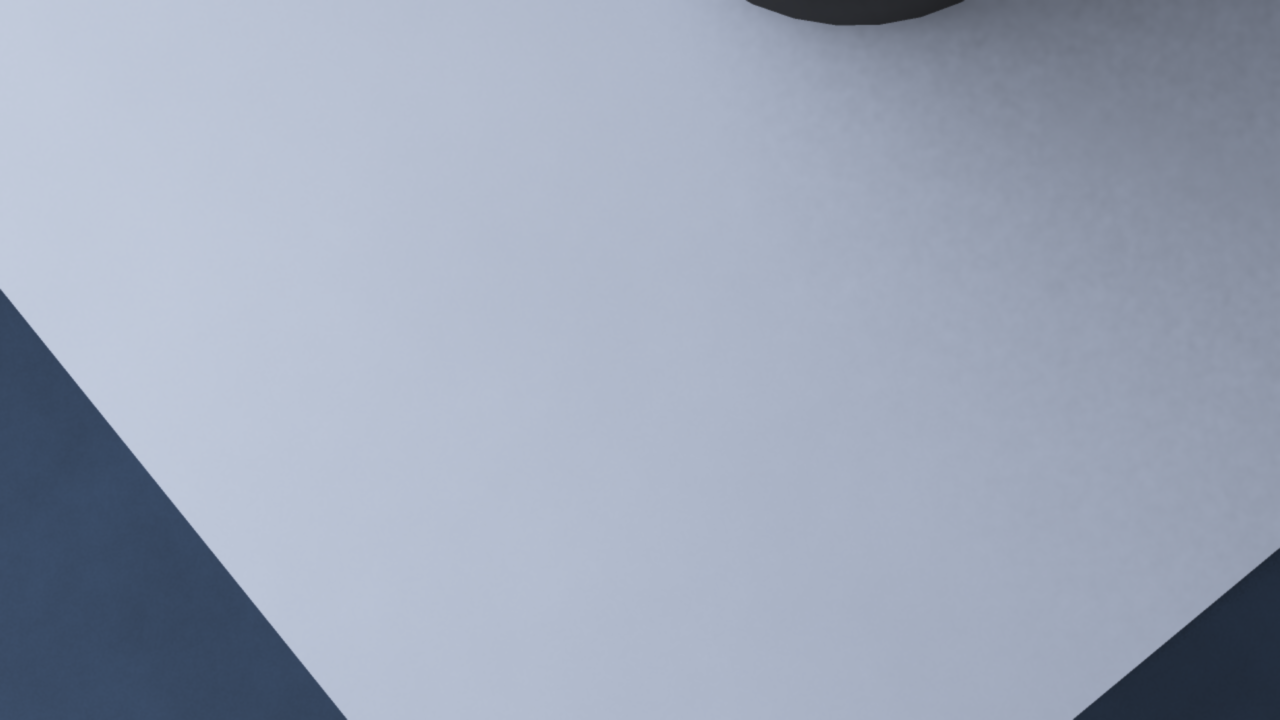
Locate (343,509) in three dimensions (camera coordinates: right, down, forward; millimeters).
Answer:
(-52, 26, 693)

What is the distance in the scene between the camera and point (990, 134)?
70.1cm

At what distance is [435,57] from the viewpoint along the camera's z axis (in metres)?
0.703

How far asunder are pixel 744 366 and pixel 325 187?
8.1 cm

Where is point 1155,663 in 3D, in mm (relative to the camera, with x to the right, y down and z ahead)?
(127, 75, 969)

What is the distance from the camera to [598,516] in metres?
0.693

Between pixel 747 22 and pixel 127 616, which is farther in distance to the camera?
pixel 127 616

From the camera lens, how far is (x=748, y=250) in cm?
69.8

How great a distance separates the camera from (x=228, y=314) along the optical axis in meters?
0.697

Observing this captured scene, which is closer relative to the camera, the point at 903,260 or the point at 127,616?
the point at 903,260

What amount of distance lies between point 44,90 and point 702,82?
0.117m

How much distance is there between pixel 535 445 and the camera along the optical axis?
0.694 meters

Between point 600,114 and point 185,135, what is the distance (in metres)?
0.074

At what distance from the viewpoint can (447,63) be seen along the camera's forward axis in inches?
27.67

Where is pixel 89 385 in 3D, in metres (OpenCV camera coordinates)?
(-0.097, 0.004, 0.696)

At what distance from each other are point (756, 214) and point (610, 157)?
0.091 feet

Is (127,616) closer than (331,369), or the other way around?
(331,369)

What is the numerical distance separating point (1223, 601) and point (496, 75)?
336mm

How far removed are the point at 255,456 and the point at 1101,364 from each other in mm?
150

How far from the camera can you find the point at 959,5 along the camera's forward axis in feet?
2.309

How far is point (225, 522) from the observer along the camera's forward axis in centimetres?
69.3
